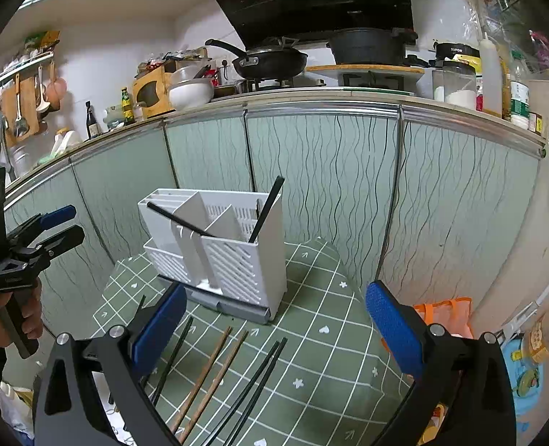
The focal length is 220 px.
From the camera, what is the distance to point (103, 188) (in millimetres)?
656

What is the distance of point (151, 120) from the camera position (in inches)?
30.28

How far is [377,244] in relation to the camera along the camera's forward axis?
61.6 cm

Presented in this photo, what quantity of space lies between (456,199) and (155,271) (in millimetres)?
747

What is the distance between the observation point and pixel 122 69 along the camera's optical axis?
915 millimetres

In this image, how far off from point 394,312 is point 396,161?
49.9 centimetres

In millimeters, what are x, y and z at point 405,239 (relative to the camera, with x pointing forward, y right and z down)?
(548, 368, 46)

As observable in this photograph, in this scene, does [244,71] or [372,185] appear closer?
[372,185]

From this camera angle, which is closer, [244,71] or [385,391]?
[385,391]

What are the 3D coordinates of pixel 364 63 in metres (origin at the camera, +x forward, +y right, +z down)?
(0.544, 0.292, -0.520)

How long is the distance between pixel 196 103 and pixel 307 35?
66.4cm

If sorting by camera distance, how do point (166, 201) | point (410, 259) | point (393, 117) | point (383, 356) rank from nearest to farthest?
point (383, 356) < point (166, 201) < point (393, 117) < point (410, 259)

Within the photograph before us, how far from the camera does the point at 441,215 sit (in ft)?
1.50

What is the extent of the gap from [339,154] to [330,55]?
726 millimetres

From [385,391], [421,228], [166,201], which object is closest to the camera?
[385,391]

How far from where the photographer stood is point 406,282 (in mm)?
607

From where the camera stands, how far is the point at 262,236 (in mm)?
252

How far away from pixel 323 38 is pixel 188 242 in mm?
1124

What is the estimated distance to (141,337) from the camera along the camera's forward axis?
2.50 inches

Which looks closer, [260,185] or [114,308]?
[114,308]

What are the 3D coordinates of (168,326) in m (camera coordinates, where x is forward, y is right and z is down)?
(0.083, -0.047, 0.046)

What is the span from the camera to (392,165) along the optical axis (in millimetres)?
488

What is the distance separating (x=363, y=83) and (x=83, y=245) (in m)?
1.22
